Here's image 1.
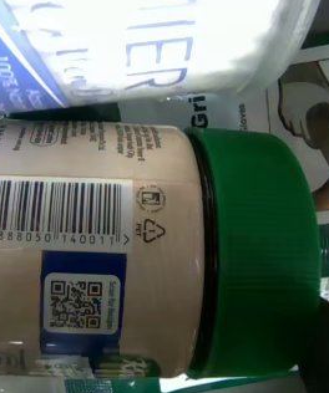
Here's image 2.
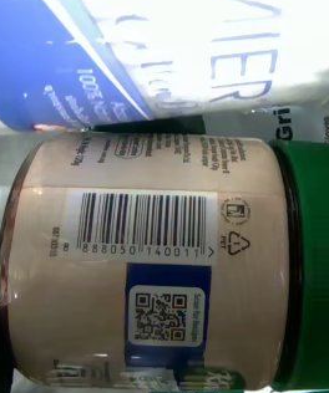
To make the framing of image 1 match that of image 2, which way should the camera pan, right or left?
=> left
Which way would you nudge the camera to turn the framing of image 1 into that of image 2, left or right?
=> left
